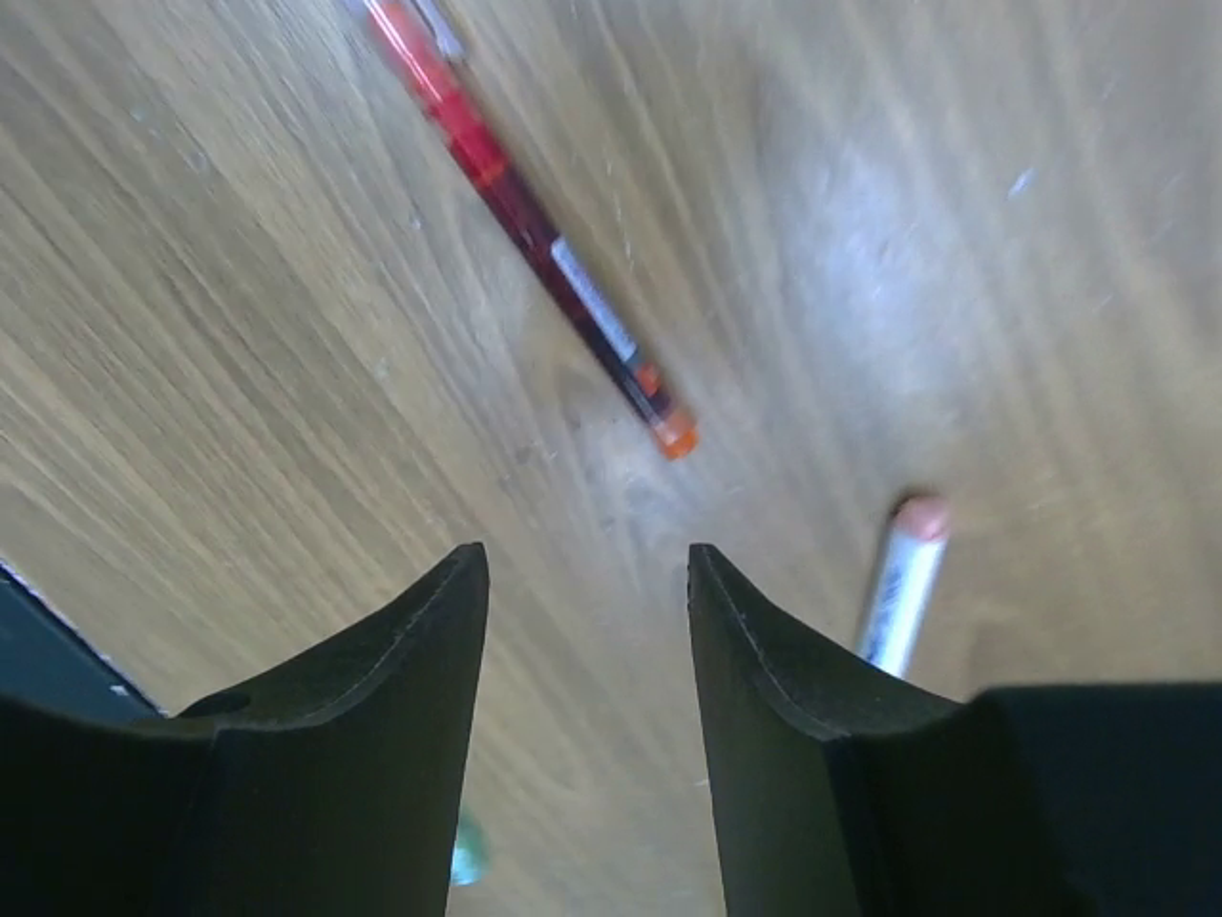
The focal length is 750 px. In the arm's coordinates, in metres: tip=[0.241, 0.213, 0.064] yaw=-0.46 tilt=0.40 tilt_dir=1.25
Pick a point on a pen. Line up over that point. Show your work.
Pen: at (413, 29)
Spot straight below the gripper: (602, 452)
Offset right in the image ~ -0.034 m
Offset up in the image ~ 0.095 m
Image right, in the arm's axes = (cos(yaw), sin(yaw)) = (cos(-0.46), sin(-0.46)) = (0.896, -0.444)
Image up, in the arm's axes = (-sin(yaw), cos(yaw)) = (0.444, 0.896)
Move = offset right * image right + offset up * image up = -0.034 * (0.896, -0.444) + 0.095 * (0.444, 0.896) = (0.012, 0.100) m
Goal = tip + move = (0.241, 0.213) + (0.012, 0.100) = (0.253, 0.313) m
Length of the move = sqrt(0.012**2 + 0.100**2) = 0.101 m
Lined up to begin with (within 0.02 m)? 0.101 >= 0.02, so no
